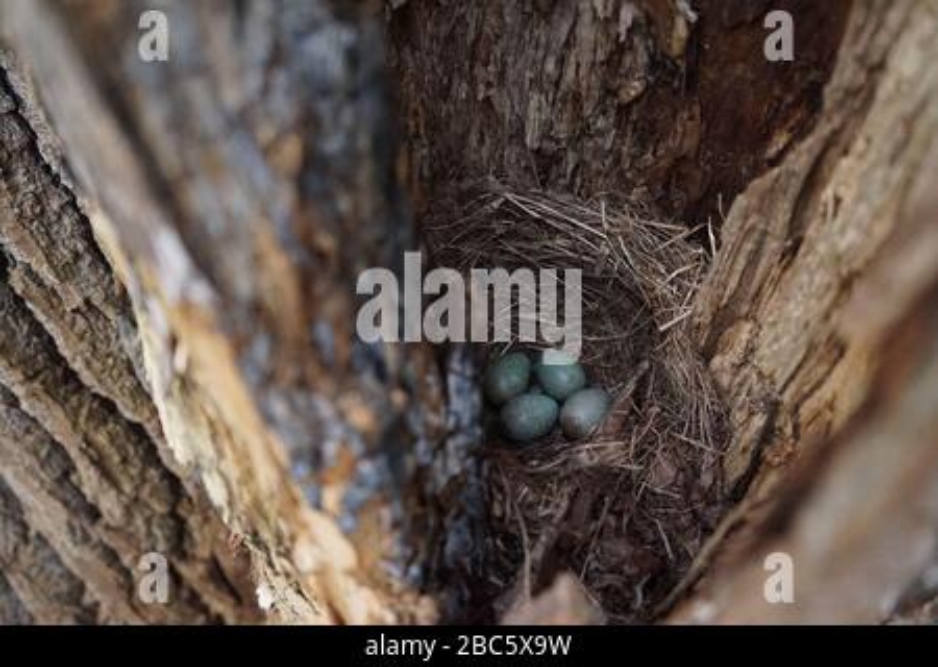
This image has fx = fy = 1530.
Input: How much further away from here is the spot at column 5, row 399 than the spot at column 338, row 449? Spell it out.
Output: sixteen centimetres
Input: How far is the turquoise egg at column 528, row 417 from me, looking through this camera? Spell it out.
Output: seventy-two centimetres
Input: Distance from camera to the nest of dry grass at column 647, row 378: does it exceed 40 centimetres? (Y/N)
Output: Y
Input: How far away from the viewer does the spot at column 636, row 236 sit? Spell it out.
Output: seventy-four centimetres
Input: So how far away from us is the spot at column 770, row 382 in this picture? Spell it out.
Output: sixty-four centimetres
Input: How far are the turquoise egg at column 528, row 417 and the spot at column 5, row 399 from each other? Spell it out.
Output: twenty-five centimetres
